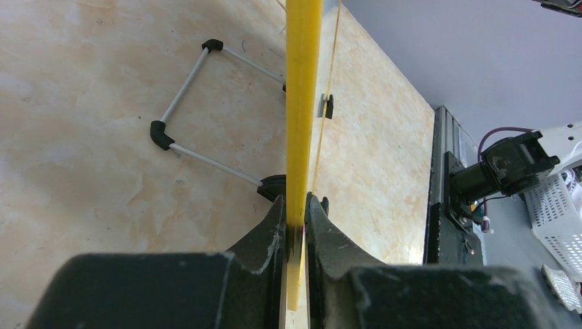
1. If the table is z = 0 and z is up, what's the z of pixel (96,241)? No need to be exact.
0 centimeters
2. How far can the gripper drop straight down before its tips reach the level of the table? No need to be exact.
11 centimeters
